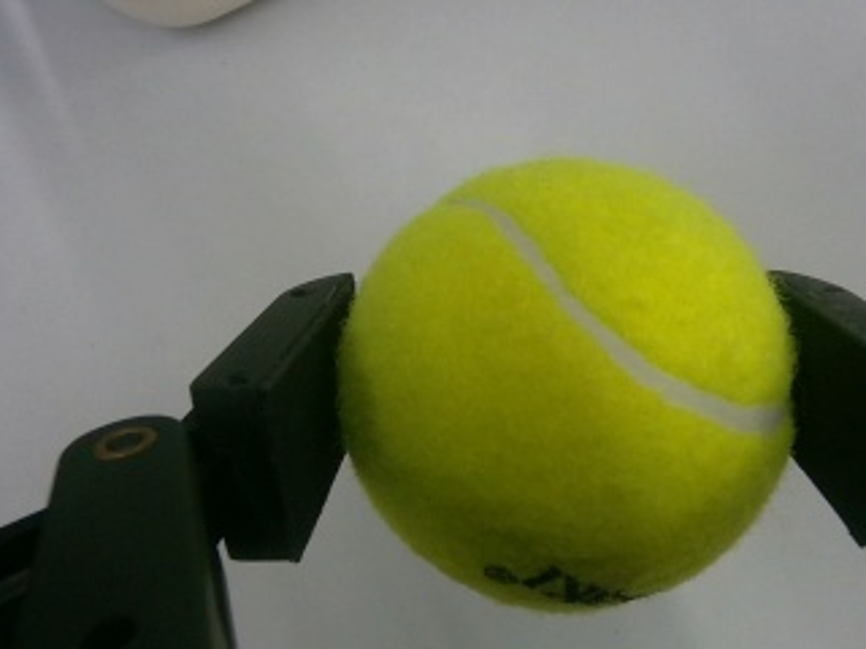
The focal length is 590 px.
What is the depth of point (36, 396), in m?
0.21
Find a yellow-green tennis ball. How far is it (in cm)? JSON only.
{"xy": [566, 361], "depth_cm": 7.1}
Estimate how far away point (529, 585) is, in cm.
7.7
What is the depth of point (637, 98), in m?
0.22
